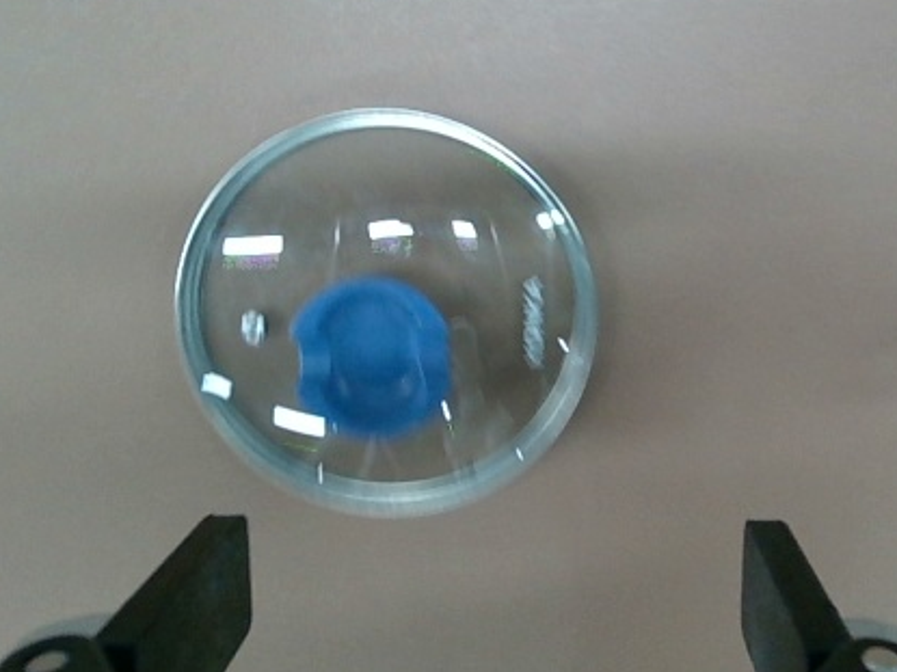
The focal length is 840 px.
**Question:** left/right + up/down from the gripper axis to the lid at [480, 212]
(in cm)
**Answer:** left by 1.9 cm, then up by 4.9 cm

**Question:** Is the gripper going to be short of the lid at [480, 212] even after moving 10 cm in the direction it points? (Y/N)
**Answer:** Y

